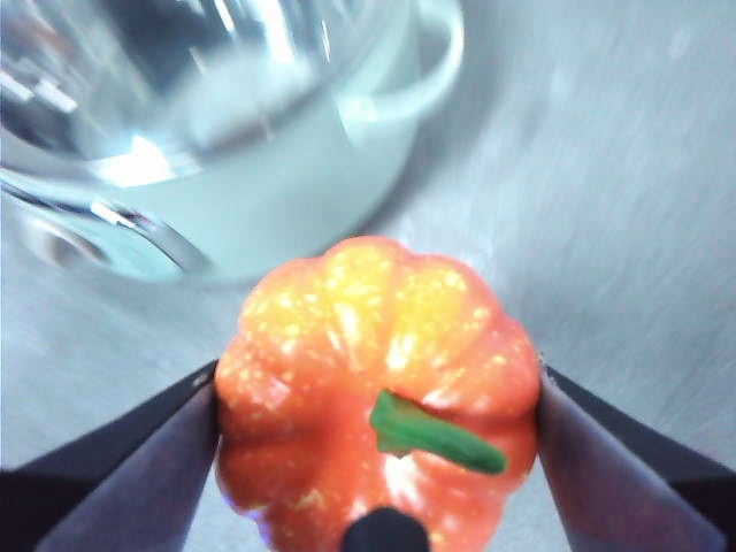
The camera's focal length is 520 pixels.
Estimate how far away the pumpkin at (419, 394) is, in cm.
12.0
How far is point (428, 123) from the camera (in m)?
0.365
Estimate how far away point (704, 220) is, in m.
0.319
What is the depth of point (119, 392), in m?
0.322
